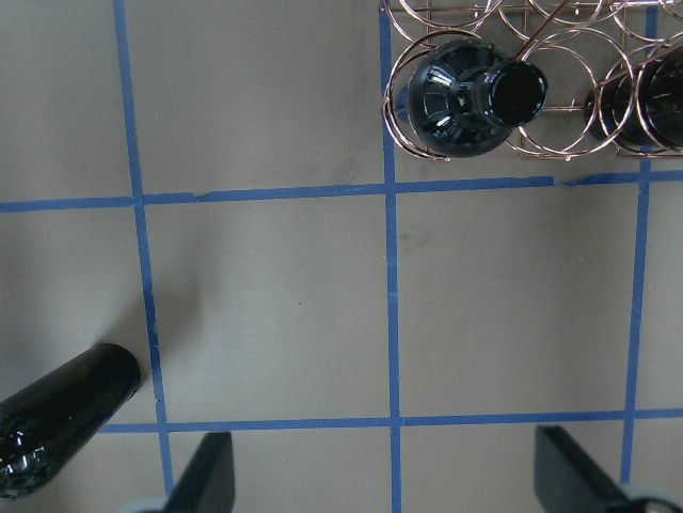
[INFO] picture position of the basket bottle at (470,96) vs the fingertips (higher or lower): higher
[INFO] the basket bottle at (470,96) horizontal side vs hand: right
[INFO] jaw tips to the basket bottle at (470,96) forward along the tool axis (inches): 4.1
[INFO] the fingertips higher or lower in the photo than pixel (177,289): lower
